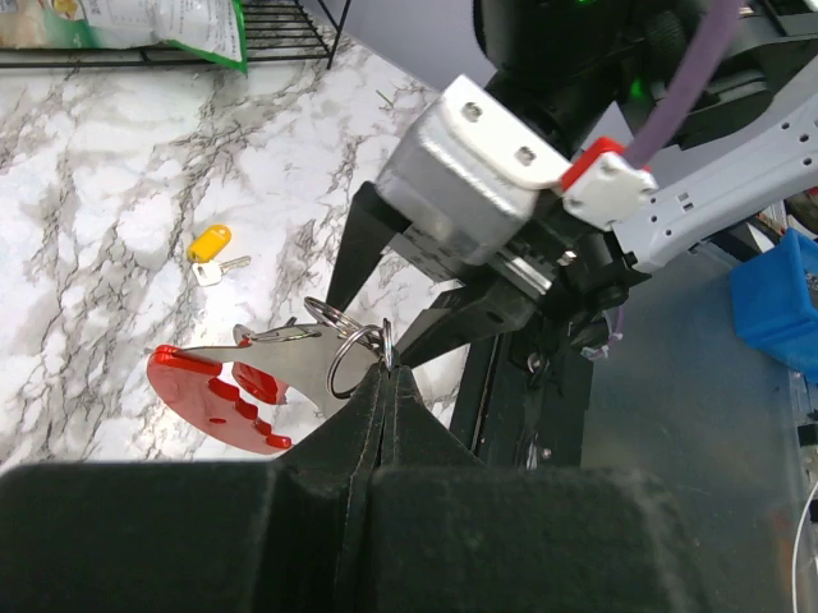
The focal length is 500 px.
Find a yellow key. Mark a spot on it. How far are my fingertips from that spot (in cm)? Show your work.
Where the fingertips would meet: pixel (391, 375), depth ≈ 14.9 cm
Yellow key: pixel (206, 248), depth ≈ 45.3 cm
Ahead = object depth − fingertip depth = 45.3 − 14.9 = 30.4 cm
Right of the fingertips ≈ -18.1 cm
Down from the fingertips ≈ -7.7 cm
Total distance = √(ahead² + right² + down²) = √(30.4² + (-18.1)² + (-7.7)²) = 36.2 cm
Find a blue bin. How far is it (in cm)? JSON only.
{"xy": [773, 309], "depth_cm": 70.9}
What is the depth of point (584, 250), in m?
0.502
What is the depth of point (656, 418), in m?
0.618
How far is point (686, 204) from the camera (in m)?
0.441
